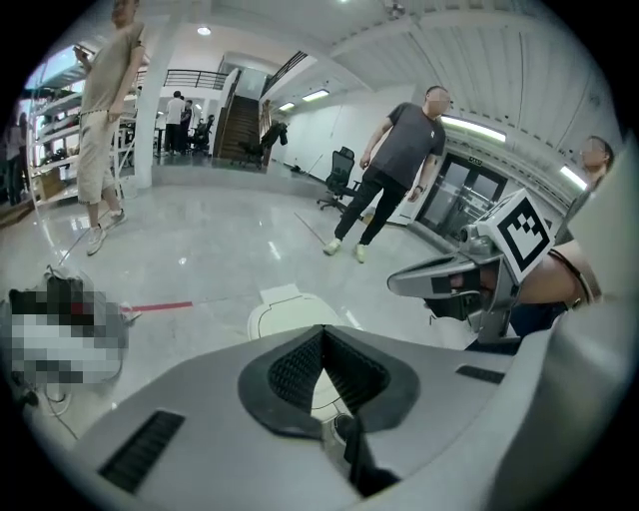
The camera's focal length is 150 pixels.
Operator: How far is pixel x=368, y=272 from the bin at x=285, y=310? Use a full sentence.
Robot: Going straight from pixel x=368, y=272 to the bin at x=285, y=310 covers 117.6 cm.
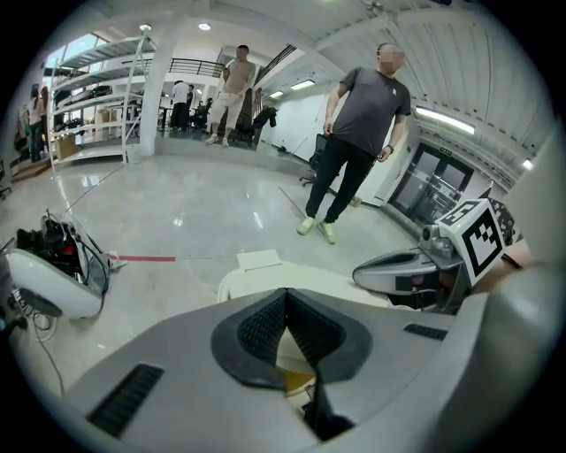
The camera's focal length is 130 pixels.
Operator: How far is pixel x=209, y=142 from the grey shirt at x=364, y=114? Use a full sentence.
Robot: Going straight from pixel x=209, y=142 to the grey shirt at x=364, y=114 covers 243.2 cm.
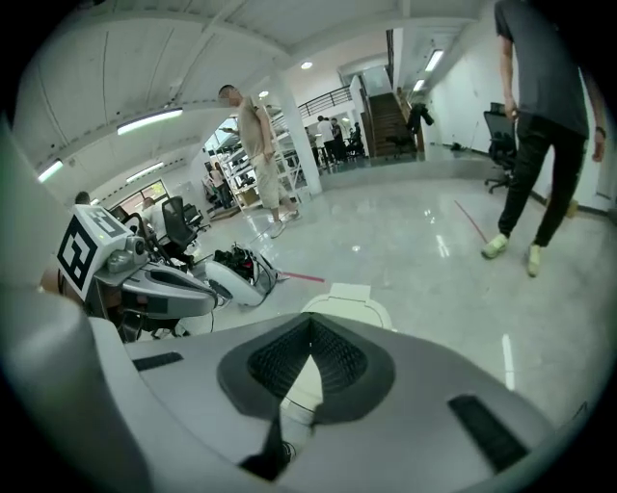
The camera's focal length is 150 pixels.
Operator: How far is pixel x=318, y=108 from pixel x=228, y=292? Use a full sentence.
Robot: Going straight from pixel x=318, y=108 to pixel x=228, y=292 covers 912.0 cm.
